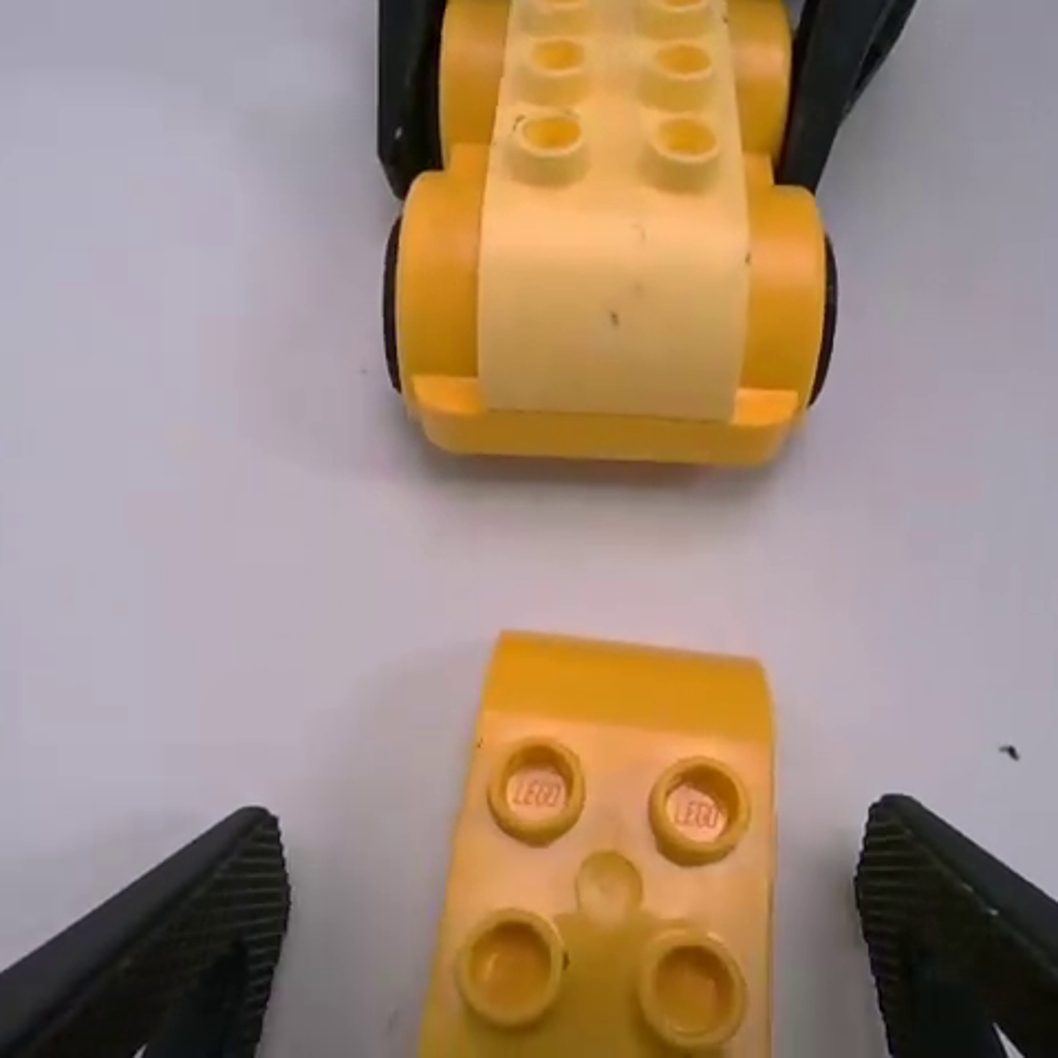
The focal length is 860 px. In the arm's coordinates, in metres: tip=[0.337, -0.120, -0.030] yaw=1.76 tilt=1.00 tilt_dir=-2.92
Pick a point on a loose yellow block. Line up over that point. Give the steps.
Loose yellow block: at (607, 887)
Where the gripper would land: (574, 849)
Gap right in the picture ≈ 0.004 m
Gap up in the picture ≈ -0.006 m
Picture right, in the arm's axes = (cos(yaw), sin(yaw)) = (cos(1.76), sin(1.76)) = (-0.188, 0.982)
Picture up, in the arm's axes = (-sin(yaw), cos(yaw)) = (-0.982, -0.188)
Move = gap right × picture right + gap up × picture up = 0.004 × (-0.188, 0.982) + (-0.006) × (-0.982, -0.188) = (0.005, 0.005) m
Target = tip + move = (0.337, -0.120) + (0.005, 0.005) = (0.342, -0.115) m
Distance to move = √(0.005² + 0.005²) = 0.007 m
Lined up before moving (within 0.02 m)? 0.007 < 0.02, so yes
